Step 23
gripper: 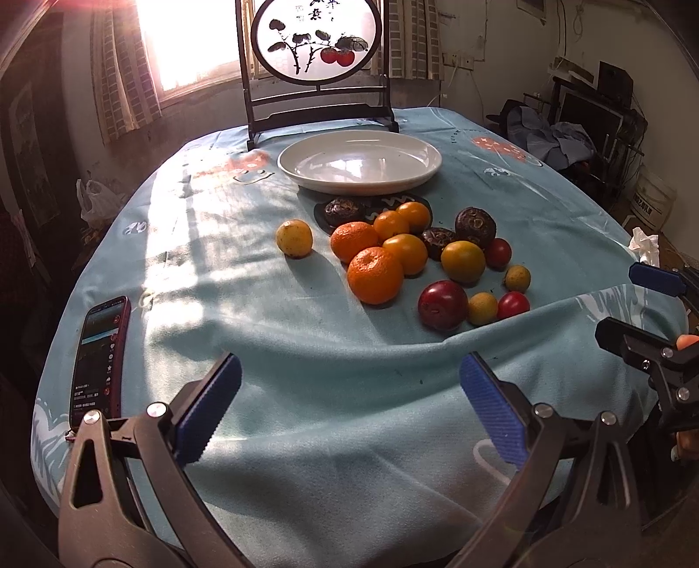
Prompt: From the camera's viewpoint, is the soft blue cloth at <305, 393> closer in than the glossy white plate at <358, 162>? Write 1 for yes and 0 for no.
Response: 1

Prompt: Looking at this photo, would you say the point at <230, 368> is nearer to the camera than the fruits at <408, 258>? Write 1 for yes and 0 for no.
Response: 1

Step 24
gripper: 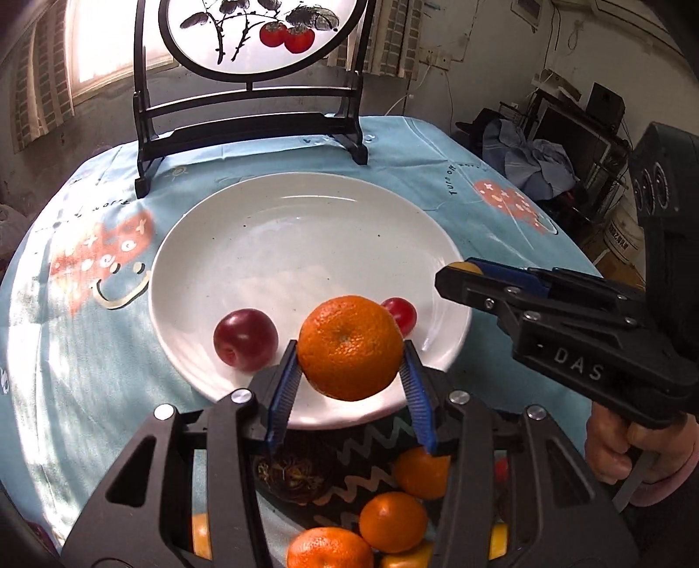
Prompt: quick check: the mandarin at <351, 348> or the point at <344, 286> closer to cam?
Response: mandarin at <351, 348>

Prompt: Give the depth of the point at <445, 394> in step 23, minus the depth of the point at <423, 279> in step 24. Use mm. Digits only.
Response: -87

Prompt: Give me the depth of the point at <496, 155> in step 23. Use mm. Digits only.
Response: 457

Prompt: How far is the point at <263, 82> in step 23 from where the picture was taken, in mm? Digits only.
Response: 934

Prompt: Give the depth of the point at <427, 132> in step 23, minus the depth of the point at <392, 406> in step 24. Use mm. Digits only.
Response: 428

